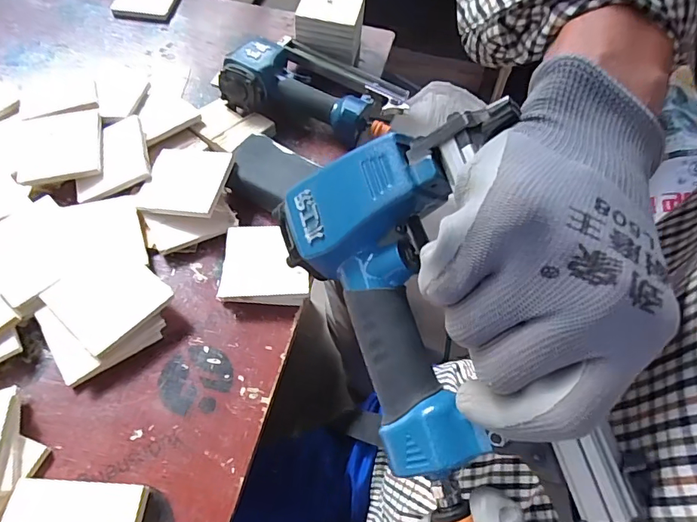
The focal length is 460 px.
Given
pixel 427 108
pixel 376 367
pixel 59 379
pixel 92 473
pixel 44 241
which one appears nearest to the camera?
pixel 376 367

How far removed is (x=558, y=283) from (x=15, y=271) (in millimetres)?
502

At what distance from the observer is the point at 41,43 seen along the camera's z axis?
68.7cm

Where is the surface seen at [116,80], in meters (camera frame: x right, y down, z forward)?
(-0.309, -0.241, 0.627)

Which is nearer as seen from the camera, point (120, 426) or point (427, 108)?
point (120, 426)

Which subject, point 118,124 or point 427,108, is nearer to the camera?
point 118,124

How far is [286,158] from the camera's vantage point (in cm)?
56.3

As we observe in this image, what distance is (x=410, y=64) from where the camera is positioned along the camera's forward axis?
1627 millimetres

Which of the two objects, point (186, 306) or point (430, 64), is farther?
point (430, 64)

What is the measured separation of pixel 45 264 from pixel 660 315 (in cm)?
51.7

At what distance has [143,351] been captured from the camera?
0.452 m

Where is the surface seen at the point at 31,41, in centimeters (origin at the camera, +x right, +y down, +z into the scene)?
(-46.3, -32.1, 69.1)

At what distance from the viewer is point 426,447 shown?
21.5 centimetres

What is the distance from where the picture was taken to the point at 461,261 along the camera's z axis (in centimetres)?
17.0

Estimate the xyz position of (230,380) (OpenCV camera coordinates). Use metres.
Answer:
(-0.114, 0.117, 0.444)

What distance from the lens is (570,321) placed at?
0.160m

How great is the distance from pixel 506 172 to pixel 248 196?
42.5 cm

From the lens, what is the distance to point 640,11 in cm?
21.8

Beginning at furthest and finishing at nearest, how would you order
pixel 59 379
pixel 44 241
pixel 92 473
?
pixel 44 241, pixel 59 379, pixel 92 473

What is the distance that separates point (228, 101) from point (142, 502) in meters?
0.480

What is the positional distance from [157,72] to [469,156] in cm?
59.6

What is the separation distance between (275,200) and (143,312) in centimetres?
18.9

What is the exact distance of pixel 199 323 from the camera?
0.476m
